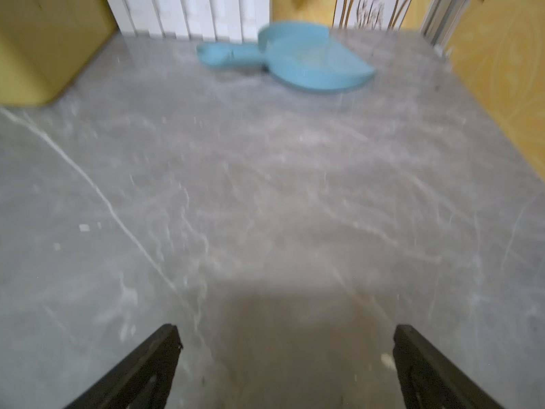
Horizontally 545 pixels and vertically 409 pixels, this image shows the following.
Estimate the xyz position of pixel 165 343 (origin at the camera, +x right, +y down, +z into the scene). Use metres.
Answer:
(-0.038, 0.047, 0.084)

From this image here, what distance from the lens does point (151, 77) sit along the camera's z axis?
0.28m

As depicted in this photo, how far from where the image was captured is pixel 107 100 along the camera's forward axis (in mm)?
248

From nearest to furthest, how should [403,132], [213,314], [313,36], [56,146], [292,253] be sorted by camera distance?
[213,314] → [292,253] → [56,146] → [403,132] → [313,36]

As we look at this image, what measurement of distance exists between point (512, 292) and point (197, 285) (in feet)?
0.71

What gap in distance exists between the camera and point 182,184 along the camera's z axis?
193mm

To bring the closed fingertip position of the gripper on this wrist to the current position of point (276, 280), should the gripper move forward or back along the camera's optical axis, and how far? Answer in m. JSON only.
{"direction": "forward", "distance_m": 0.057}

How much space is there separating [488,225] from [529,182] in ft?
0.28

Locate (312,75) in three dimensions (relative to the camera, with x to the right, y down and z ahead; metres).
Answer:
(0.046, -0.135, 0.257)

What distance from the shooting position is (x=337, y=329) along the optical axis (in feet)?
0.45

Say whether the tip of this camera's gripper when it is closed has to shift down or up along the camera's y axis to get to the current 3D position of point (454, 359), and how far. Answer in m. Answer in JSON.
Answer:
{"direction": "down", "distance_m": 0.034}

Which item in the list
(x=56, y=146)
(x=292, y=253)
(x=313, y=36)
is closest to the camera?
(x=292, y=253)

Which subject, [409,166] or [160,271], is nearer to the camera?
[160,271]

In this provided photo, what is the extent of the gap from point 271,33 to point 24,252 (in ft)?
1.07

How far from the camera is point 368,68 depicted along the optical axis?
1.008 feet

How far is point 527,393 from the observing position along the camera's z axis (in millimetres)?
121

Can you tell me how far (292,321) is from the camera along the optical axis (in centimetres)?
13.9

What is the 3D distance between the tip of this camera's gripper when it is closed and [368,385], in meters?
0.07

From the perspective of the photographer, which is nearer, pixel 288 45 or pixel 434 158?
pixel 434 158

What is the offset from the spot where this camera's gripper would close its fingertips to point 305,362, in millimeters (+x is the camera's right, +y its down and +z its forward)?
(14, 31, 33)

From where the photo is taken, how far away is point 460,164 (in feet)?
0.72

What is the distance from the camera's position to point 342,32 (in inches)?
15.13

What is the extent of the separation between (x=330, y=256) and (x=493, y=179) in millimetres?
186

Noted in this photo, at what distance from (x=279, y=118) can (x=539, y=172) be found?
0.29 m

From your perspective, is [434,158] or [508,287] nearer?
[508,287]

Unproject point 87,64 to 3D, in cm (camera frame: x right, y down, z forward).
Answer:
(-21.7, -15.4, 28.1)

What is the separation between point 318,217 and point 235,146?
0.10 meters
